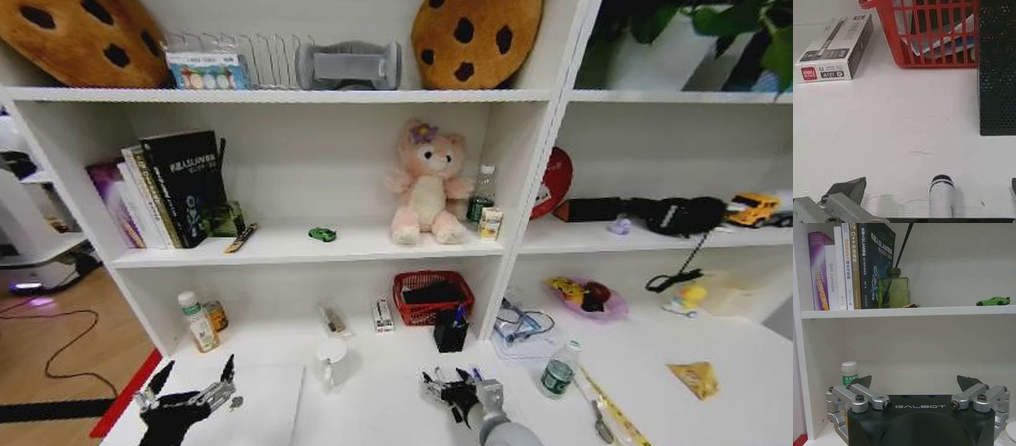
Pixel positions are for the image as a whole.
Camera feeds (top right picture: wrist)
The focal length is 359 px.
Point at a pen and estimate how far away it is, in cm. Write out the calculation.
Location: (942, 198)
Opposite edges: (928, 196), (955, 196)
Size in pixels = 955 − 928 = 27 px
Real size ≈ 1.6 cm
Distance = focal length × real size / size in pixels = 359 × 1.6 / 27 = 21.3 cm
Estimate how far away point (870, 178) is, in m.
0.246
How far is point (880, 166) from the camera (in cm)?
25.6
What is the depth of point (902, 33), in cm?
35.1
